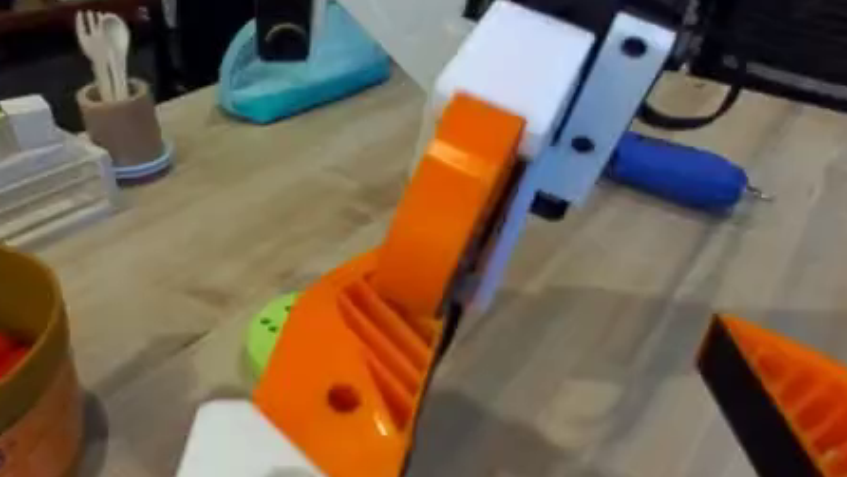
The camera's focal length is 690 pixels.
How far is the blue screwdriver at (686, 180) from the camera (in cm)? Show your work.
Actual span ~ 4.7 cm
Edges: (680, 205), (696, 148)
Apparent span = sqrt((696 - 680)**2 + (205 - 148)**2) = 59 px
Depth = focal length * actual span / apparent span = 690 * 4.7 / 59 = 55.0 cm
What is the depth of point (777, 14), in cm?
158.6
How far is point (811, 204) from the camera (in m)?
0.61
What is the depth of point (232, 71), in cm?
66.3
